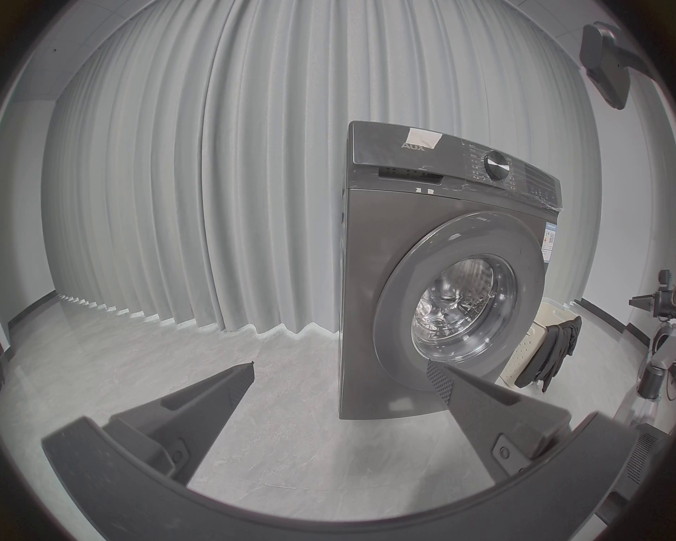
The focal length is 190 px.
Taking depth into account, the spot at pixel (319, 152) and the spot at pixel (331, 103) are 23 cm apart.
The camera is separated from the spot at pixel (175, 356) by 72 cm.
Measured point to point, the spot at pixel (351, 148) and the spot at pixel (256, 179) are 66 cm apart.
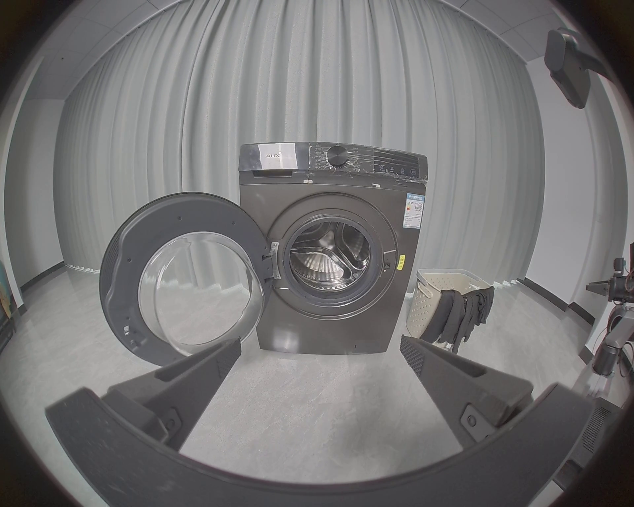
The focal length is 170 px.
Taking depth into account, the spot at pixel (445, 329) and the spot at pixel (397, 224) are 51 cm apart.
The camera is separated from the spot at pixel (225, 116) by 81 cm.
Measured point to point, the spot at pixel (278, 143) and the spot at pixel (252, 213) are 23 cm apart.
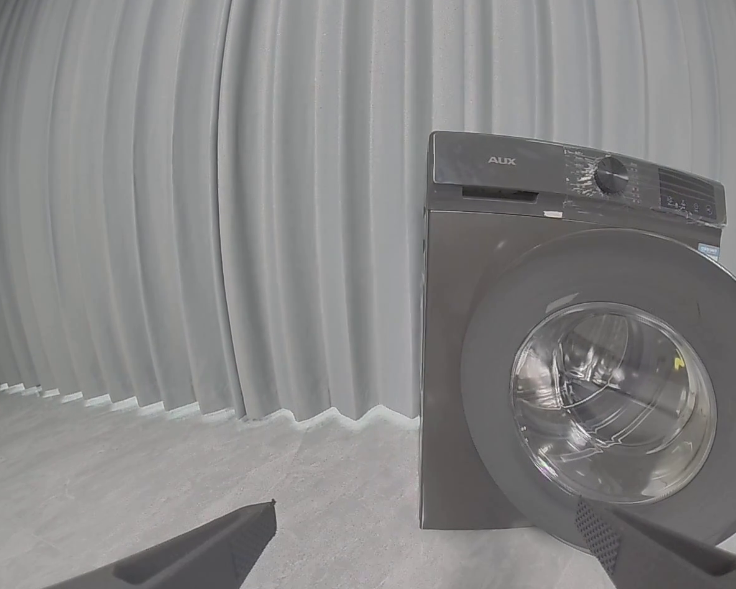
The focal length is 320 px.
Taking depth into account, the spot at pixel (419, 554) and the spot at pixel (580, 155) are 86 cm apart.
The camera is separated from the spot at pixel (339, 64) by 90 cm.
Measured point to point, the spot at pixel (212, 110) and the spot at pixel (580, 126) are 117 cm apart.
